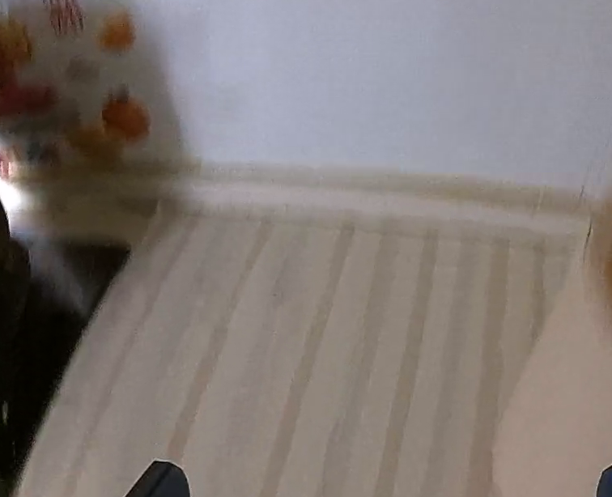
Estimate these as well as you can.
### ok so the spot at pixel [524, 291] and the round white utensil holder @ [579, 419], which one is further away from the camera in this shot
the spot at pixel [524, 291]

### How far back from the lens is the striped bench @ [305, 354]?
about 384 millimeters

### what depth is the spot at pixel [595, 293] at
about 150 millimeters

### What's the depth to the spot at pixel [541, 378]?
about 207 millimeters

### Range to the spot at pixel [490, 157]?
about 400 millimeters

